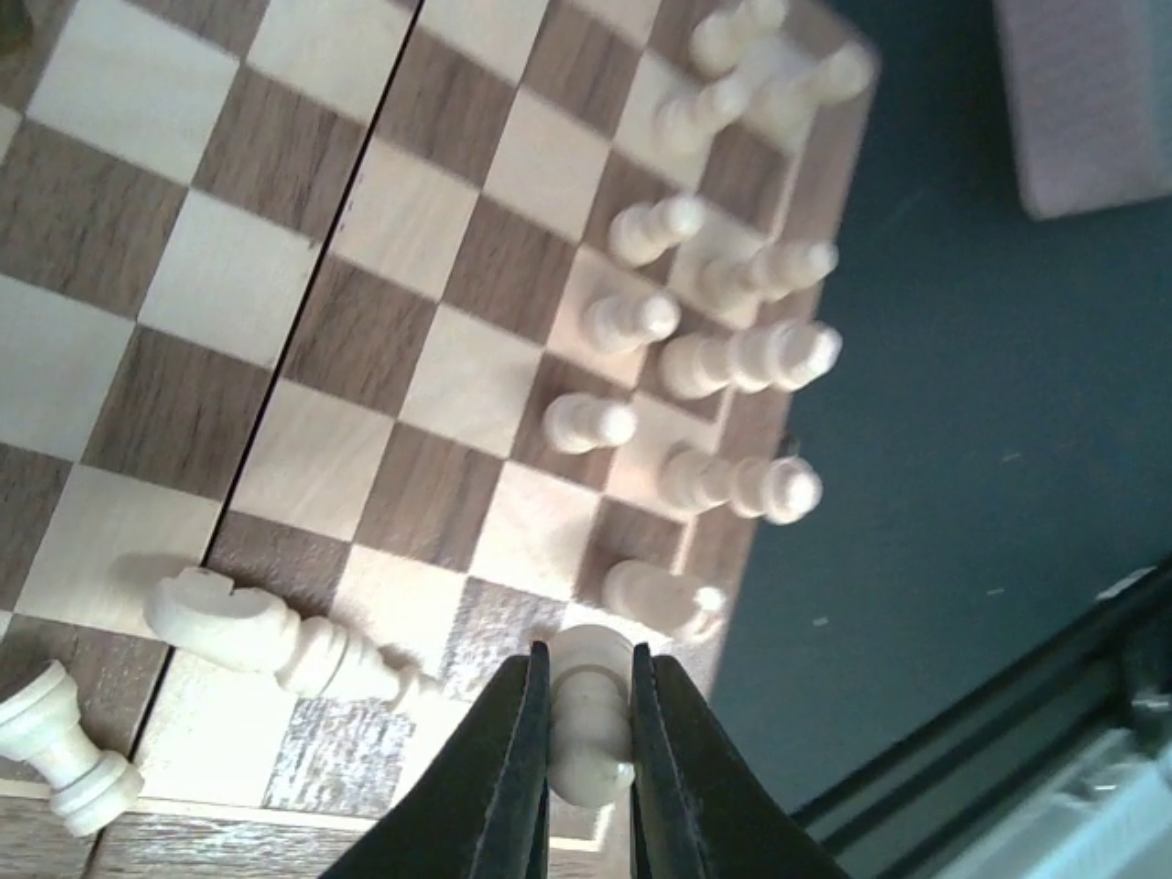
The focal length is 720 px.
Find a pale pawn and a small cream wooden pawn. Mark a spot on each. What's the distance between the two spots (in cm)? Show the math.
Pale pawn: pixel (96, 786), depth ~ 13.4 cm
Small cream wooden pawn: pixel (619, 325), depth ~ 18.3 cm
Difference in the image plane ~ 13.8 cm
Depth difference = 18.3 - 13.4 = 4.9 cm
Straight-line distance = sqrt(difference in the image plane**2 + depth difference**2) = sqrt(13.8**2 + 4.9**2) = 14.6 cm
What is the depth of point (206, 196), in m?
0.15
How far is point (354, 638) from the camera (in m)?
0.16
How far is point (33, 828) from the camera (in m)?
0.14
